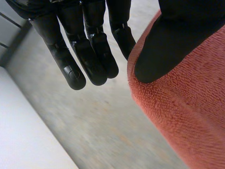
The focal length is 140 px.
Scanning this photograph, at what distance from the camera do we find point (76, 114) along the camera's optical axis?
68.1 centimetres

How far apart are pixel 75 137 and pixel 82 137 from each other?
0.133 feet

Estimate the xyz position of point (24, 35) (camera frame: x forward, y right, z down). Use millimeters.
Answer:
(1171, -760, -431)

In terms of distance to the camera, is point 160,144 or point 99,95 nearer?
point 160,144

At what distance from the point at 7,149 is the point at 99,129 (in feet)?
1.123

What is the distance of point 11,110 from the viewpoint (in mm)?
698

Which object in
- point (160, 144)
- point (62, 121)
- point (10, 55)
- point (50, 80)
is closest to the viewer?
point (160, 144)

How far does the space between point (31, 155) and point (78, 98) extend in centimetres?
30.2

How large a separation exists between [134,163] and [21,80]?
94.9cm

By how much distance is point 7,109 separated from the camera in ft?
2.249

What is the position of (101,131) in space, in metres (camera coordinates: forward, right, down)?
(0.593, -0.049, 0.199)

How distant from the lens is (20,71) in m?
1.032

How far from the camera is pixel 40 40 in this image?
1.042 m

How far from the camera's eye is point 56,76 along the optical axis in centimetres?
83.5

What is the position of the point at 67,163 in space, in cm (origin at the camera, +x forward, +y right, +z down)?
(56.8, -19.1, 32.2)

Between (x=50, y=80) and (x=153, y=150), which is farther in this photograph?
(x=50, y=80)

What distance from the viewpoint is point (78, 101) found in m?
0.701

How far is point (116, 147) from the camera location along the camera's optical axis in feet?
1.780

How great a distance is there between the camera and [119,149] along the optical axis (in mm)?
535

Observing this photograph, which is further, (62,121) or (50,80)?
(50,80)

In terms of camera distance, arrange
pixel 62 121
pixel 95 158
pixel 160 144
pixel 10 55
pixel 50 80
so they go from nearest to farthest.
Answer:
pixel 160 144
pixel 95 158
pixel 62 121
pixel 50 80
pixel 10 55

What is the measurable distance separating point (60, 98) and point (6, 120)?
254 millimetres

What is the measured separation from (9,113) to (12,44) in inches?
30.09
